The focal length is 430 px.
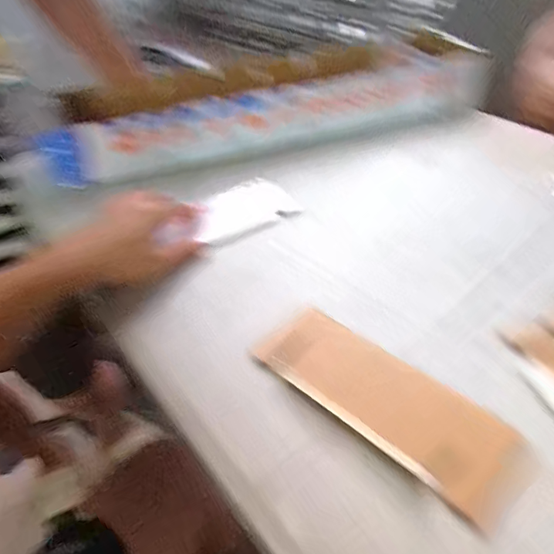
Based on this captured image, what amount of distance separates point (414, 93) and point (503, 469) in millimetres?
537

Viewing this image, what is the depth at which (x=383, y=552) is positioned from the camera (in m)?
0.280

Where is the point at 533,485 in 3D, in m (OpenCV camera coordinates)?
(0.170, 0.138, 0.279)

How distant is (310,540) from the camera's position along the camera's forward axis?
283mm

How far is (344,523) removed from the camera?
0.942 ft

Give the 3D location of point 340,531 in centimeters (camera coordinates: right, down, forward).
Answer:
(4.3, 17.2, 28.6)

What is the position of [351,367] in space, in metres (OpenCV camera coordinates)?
(0.061, 0.074, 0.346)

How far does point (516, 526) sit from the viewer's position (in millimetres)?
271

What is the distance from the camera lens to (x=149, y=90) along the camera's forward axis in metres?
0.964

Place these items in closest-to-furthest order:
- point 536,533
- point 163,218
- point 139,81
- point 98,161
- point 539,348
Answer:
1. point 536,533
2. point 539,348
3. point 163,218
4. point 98,161
5. point 139,81

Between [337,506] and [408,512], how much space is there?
0.159 feet

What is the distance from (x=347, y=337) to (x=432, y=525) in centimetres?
14.6

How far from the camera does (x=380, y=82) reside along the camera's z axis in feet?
2.048

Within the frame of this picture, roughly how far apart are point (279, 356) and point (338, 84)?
442mm

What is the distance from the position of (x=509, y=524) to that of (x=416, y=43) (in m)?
0.887

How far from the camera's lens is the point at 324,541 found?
11.15 inches

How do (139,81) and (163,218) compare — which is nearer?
(163,218)

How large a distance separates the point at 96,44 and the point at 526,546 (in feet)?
2.400

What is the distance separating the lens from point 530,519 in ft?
0.886

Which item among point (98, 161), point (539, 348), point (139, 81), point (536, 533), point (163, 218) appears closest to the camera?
point (536, 533)

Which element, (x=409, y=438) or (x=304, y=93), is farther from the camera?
(x=304, y=93)

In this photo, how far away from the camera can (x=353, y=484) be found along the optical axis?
0.295 meters

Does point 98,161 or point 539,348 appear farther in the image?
point 98,161
